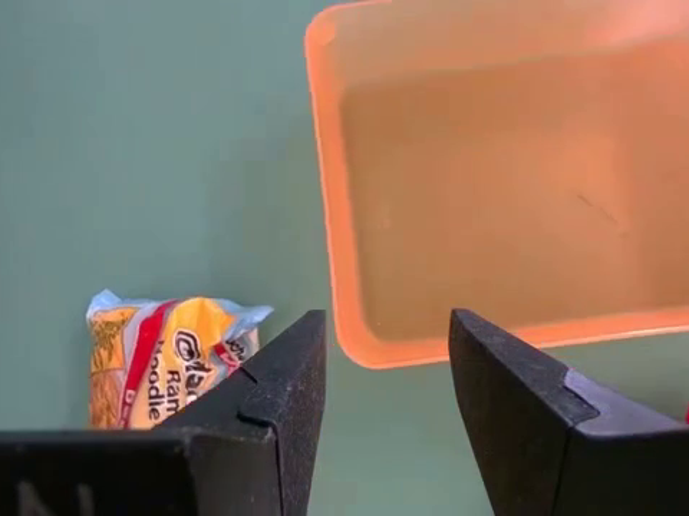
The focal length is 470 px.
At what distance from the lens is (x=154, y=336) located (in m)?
0.247

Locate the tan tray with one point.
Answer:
(544, 187)

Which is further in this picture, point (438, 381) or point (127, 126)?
point (127, 126)

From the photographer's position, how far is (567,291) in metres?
0.273

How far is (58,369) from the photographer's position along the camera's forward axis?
0.298m

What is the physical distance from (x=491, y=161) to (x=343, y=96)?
10.3 centimetres

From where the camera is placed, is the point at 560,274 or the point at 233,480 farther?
the point at 560,274

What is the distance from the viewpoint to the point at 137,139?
322mm

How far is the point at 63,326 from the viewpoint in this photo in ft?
0.994

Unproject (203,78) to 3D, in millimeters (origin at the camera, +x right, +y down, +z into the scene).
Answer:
(-98, -125, 325)

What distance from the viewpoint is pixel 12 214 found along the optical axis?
320mm

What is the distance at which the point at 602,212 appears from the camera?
280 millimetres

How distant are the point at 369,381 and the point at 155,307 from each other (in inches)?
5.08

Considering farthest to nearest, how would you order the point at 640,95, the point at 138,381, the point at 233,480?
the point at 640,95 → the point at 138,381 → the point at 233,480

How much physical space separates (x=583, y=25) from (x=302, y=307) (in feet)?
0.833

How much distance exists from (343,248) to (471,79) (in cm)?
14.0

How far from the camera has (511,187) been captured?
0.947ft

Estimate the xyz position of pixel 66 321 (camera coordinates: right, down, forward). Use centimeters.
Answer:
(-17.8, 4.1, 30.3)
